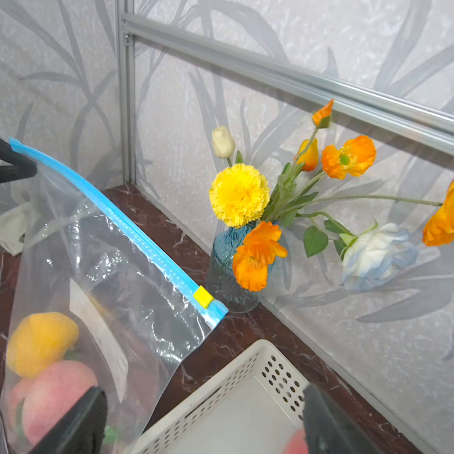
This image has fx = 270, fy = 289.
[request] What's the distance from the claw tips to the white perforated basket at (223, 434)?
1) 729 millimeters 2) 257 millimeters 3) 364 millimeters 4) 515 millimeters
[reply] 3
[request] Is the tool tip left of the blue zipper strip?
1) No 2) Yes
[reply] 1
[request] Estimate how much forward motion is left before the fingertips draw even with the blue zipper strip.
1) 466 millimeters 2) 223 millimeters 3) 975 millimeters 4) 107 millimeters
[reply] 4
